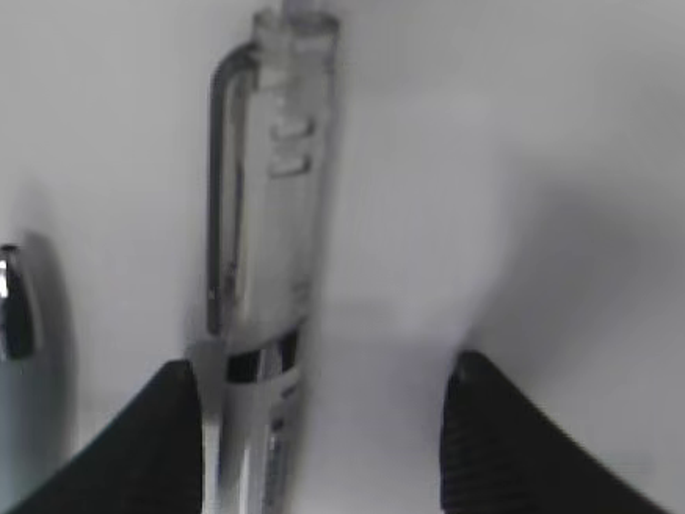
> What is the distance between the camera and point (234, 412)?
Approximately 11.4 centimetres.
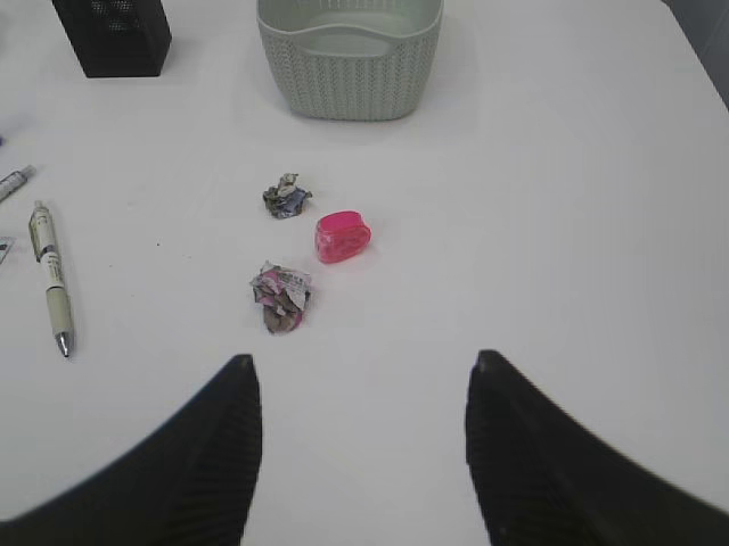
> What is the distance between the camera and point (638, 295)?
Approximately 39.2 centimetres.
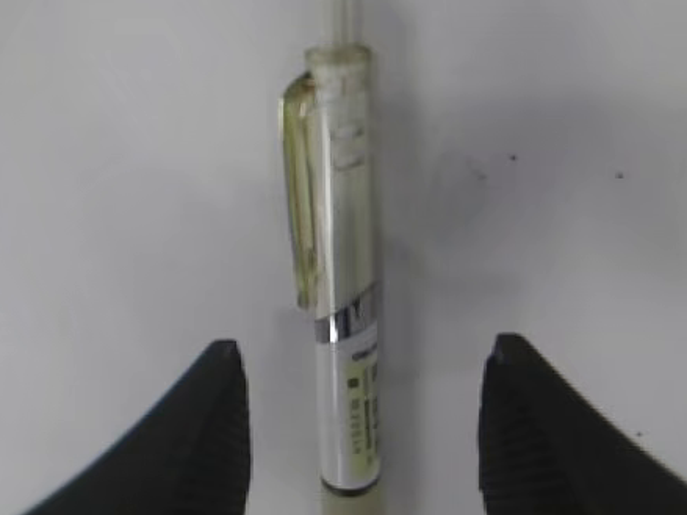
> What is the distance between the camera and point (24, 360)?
Approximately 15.6 centimetres.
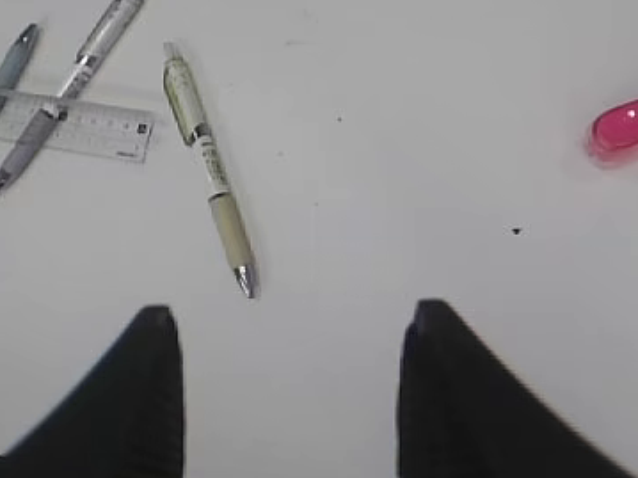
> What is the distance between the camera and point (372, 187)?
Approximately 43.7 centimetres.
